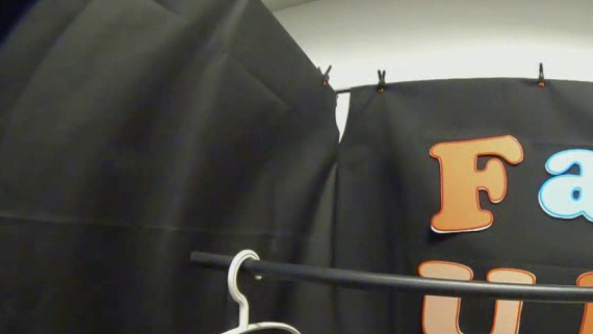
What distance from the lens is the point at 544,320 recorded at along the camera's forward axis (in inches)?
23.58

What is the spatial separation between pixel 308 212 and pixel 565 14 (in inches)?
58.43

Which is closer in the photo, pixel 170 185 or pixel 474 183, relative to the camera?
pixel 170 185

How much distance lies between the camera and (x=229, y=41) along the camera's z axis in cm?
89.4

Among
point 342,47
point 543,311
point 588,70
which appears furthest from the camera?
point 342,47

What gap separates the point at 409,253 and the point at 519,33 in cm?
113.7

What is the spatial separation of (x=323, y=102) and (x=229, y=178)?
62.2 cm

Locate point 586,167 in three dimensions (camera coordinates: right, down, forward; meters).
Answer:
(0.799, -0.045, 0.682)

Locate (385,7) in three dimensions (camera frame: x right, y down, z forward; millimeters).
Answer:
(364, -996, 1587)

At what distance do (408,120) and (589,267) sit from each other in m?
0.837

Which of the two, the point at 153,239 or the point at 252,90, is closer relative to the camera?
the point at 153,239

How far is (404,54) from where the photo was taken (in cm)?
137.3

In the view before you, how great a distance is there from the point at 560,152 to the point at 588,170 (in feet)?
0.353

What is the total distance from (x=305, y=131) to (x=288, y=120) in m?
0.099

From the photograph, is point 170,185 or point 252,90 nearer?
point 170,185

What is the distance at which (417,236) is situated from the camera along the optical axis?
3.141ft

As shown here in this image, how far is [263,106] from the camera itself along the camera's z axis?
0.989 meters

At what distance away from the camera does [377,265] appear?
102.9cm

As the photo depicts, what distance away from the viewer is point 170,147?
70.3 cm

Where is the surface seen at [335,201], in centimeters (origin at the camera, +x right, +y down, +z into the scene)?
(14.1, 14.1, 119.2)

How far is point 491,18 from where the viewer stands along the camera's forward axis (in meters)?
1.205

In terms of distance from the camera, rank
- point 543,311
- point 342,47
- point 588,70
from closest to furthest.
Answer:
point 543,311
point 588,70
point 342,47

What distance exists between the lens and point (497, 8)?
1.215 m
